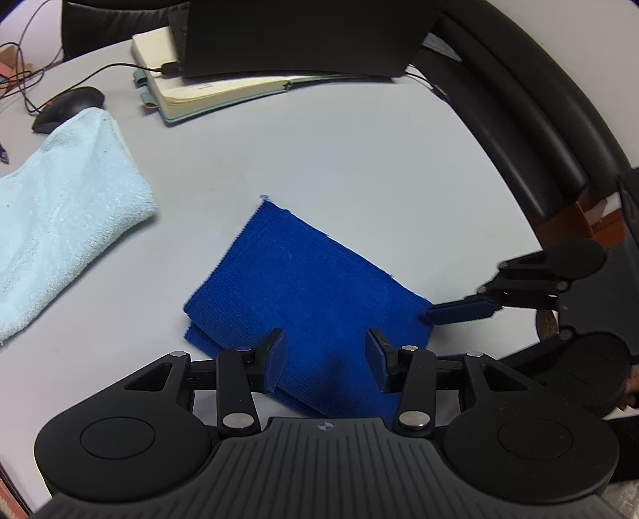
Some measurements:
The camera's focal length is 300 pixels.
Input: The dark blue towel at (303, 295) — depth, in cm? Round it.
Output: 22
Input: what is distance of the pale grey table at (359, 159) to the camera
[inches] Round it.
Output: 12
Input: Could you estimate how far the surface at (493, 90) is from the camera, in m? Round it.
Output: 1.37
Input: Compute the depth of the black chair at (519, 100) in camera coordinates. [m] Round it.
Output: 1.27
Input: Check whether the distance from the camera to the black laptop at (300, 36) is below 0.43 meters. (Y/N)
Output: Y
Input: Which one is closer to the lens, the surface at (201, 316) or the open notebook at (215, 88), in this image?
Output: surface at (201, 316)
